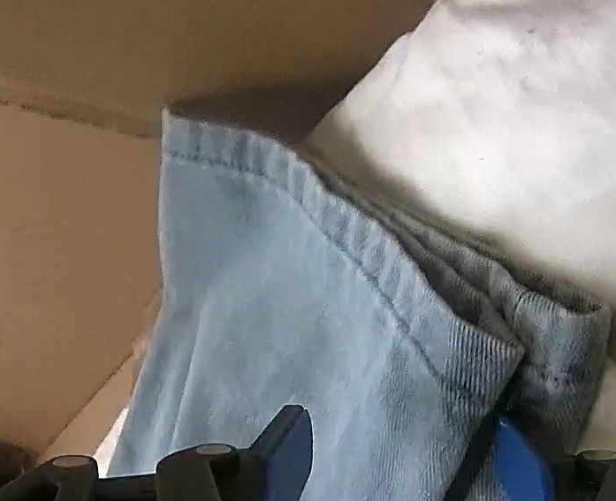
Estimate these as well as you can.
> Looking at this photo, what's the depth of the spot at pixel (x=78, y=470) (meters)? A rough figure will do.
0.09 meters
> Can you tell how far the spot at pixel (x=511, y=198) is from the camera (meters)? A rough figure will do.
0.19 meters
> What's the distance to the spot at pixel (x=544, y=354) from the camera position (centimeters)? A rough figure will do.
15 centimeters
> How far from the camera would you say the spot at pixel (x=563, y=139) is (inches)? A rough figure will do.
7 inches
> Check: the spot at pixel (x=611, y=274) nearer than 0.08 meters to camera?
no
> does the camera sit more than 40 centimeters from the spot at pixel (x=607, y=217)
no
